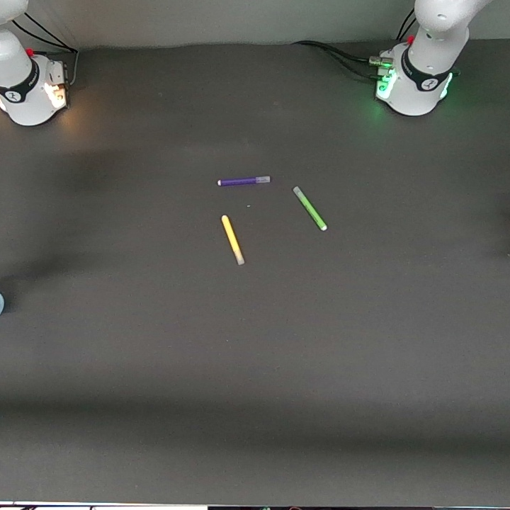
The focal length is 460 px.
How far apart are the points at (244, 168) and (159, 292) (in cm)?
38.7
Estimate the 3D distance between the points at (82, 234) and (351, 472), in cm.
80.9
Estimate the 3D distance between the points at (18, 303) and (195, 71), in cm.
78.2
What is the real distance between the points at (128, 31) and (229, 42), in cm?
28.7
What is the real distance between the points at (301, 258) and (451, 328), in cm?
36.2
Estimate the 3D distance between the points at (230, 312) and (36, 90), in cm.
75.2
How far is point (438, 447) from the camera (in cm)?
94.3
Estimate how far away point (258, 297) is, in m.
1.074
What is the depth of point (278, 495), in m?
0.928
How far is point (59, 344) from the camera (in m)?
1.053
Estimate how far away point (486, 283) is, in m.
1.056
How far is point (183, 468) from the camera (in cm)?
95.5
